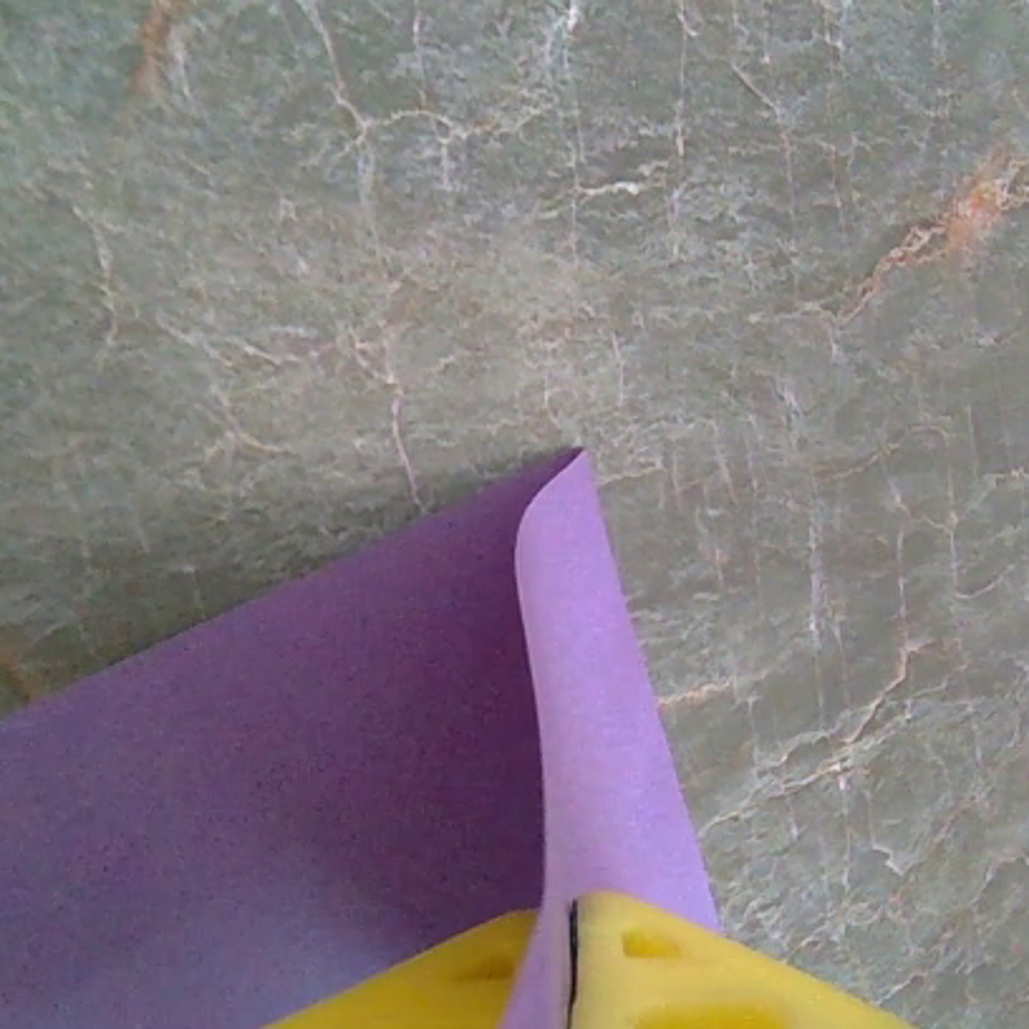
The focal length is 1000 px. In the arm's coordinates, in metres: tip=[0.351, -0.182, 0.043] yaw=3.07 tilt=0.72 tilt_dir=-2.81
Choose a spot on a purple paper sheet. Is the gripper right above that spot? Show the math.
Purple paper sheet: pixel (412, 745)
Spot straight below the gripper: (440, 849)
Offset right in the image ≈ -0.003 m
Offset up in the image ≈ 0.014 m
Image right, in the arm's axes = (cos(yaw), sin(yaw)) = (cos(3.07), sin(3.07)) = (-0.997, 0.072)
Image up, in the arm's axes = (-sin(yaw), cos(yaw)) = (-0.072, -0.997)
Move = offset right · image right + offset up · image up = -0.003 · (-0.997, 0.072) + 0.014 · (-0.072, -0.997) = (0.002, -0.014) m
Target = tip + move = (0.351, -0.182) + (0.002, -0.014) = (0.353, -0.196) m
Length of the move = √(0.002² + (-0.014)²) = 0.014 m
Lined up (within 0.02 m)? 0.014 < 0.02, so yes
